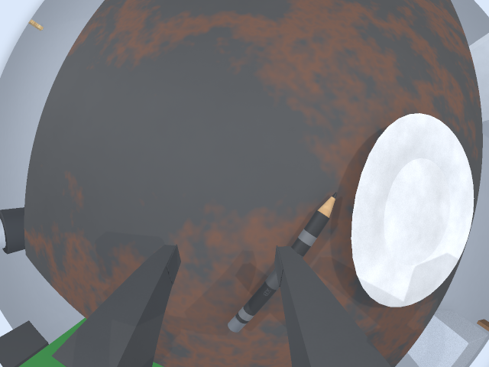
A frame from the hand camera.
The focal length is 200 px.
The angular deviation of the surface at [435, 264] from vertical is 69°.
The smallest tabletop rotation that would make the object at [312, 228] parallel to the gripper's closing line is 57°.
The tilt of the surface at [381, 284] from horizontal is 18°.
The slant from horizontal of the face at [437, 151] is 22°.
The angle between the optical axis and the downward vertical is 4°.
